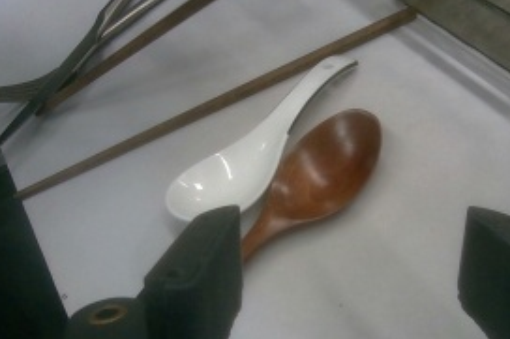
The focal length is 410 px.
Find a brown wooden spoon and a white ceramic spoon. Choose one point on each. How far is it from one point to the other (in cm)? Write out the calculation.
Brown wooden spoon: at (325, 171), depth ≈ 18.5 cm
White ceramic spoon: at (227, 180), depth ≈ 19.7 cm
Gap across the image ≈ 4.7 cm
Depth gap = 19.7 − 18.5 = 1.2 cm
Distance = √(gap across the image² + depth gap²) = √(4.7² + 1.2²) = 4.9 cm
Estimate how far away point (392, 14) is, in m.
0.25
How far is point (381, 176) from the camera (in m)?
0.20
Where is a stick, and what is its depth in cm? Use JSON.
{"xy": [404, 15], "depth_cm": 25.1}
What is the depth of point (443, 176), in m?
0.20
